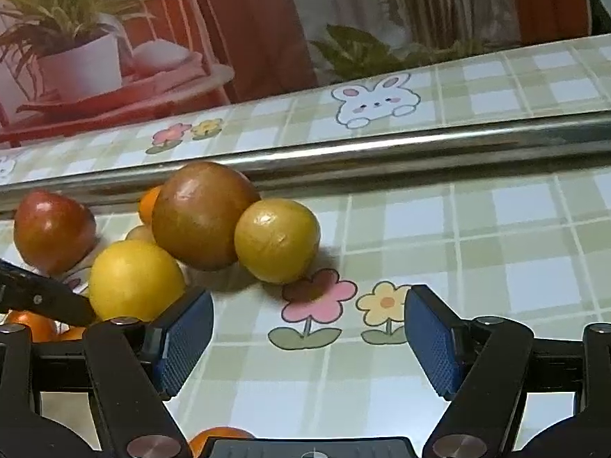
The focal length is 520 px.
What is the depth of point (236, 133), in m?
0.47
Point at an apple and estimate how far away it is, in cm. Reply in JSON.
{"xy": [55, 229], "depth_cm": 33.8}
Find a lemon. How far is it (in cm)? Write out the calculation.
Pixel: (275, 232)
Endpoints: (234, 241), (319, 241)
Size in pixels = 319 - 234 = 85 px
Physical size ≈ 4.6 cm
Depth = focal length · physical size / size in pixels = 520 · 4.6 / 85 = 28.1 cm
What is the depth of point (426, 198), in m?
0.32
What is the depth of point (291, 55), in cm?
70.5
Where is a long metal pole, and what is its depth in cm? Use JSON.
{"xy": [415, 154], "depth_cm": 32.5}
